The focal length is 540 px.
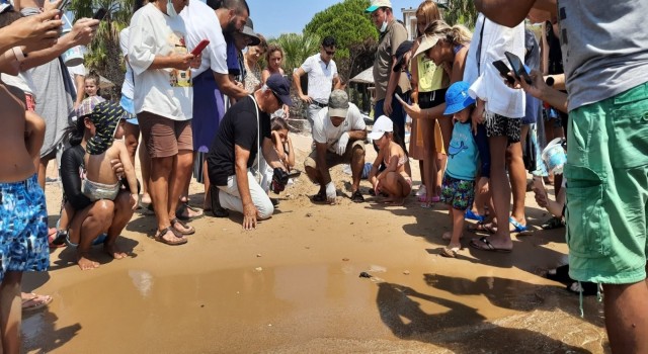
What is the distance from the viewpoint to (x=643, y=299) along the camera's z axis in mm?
1819

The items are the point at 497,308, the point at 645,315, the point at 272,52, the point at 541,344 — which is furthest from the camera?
the point at 272,52

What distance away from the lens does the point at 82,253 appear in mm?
3850

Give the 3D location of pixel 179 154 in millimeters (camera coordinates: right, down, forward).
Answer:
(-1209, -191, 4539)

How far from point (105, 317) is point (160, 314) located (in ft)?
0.98

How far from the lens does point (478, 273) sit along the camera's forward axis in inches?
143

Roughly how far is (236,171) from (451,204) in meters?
1.95

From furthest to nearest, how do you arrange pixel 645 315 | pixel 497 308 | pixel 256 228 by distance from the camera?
pixel 256 228 > pixel 497 308 > pixel 645 315

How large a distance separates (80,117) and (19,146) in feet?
5.35

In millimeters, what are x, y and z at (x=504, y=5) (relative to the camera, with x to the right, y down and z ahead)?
(708, -672, 2121)

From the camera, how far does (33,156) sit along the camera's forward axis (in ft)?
8.45

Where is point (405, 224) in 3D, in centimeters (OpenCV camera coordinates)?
(73, 42, 485)

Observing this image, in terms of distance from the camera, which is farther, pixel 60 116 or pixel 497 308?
pixel 60 116

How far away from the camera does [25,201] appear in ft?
7.81

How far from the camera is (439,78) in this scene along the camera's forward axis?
5.09m

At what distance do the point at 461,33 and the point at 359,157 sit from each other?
6.45ft

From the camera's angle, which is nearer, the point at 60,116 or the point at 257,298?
the point at 257,298

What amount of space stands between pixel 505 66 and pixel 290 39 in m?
24.2

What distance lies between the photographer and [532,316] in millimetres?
2861

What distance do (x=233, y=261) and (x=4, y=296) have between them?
1800 mm

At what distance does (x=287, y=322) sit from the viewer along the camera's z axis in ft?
9.61

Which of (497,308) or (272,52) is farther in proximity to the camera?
(272,52)

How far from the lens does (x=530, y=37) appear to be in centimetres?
440
